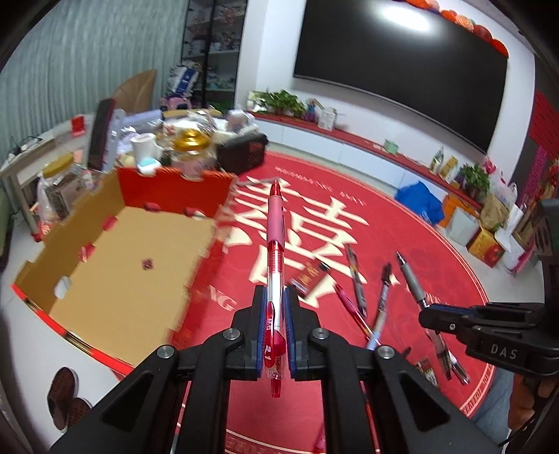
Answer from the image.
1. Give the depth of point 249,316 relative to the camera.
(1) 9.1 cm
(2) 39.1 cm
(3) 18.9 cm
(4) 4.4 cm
1
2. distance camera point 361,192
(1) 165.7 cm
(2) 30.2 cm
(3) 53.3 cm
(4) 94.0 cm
3
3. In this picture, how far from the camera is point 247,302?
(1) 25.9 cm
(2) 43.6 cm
1
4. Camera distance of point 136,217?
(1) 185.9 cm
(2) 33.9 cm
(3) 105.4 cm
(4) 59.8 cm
2
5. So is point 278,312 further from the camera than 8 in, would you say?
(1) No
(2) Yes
1
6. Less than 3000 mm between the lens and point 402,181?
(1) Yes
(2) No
1
